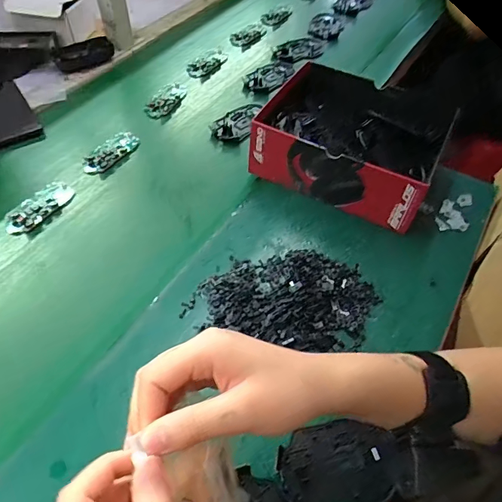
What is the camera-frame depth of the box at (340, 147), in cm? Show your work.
Edges: (256, 115), (431, 184)
Physical size across the line of sight ≈ 27.2 cm
Apparent size = √((431 − 256)² + (184 − 115)²) = 188 px
Focal length ≈ 430 px
Distance from the camera = focal length × physical size ÷ apparent size = 430 × 27.2 ÷ 188 = 62.2 cm
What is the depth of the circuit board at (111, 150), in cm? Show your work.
Edges: (84, 172), (136, 136)
Physical size across the line of sight ≈ 9.7 cm
Apparent size = √((136 − 84)² + (172 − 136)²) = 63 px
Distance from the camera = focal length × physical size ÷ apparent size = 430 × 9.7 ÷ 63 = 66.2 cm
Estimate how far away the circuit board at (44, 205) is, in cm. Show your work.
Edges: (6, 232), (70, 186)
Physical size across the line of sight ≈ 10.6 cm
Apparent size = √((70 − 6)² + (232 − 186)²) = 79 px
Distance from the camera = focal length × physical size ÷ apparent size = 430 × 10.6 ÷ 79 = 57.7 cm
